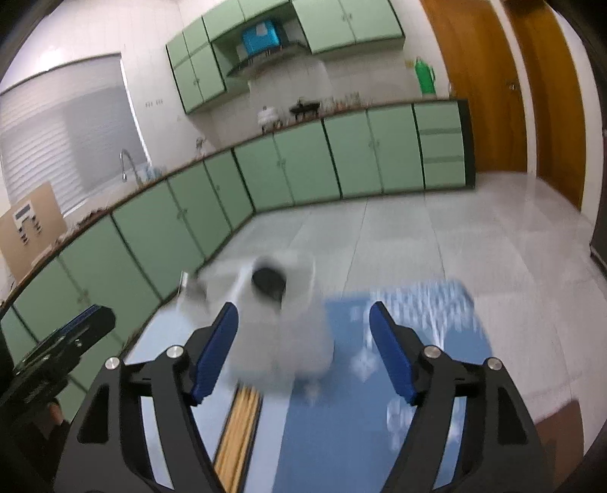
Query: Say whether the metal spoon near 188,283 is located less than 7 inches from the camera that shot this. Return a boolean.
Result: false
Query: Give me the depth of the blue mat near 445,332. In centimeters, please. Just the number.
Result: 22.7
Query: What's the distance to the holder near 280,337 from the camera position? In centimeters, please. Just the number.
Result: 19.6
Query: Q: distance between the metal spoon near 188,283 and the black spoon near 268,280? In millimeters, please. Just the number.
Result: 100
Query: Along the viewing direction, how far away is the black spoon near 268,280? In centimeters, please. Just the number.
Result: 23.0
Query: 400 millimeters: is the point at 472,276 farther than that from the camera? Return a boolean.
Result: true
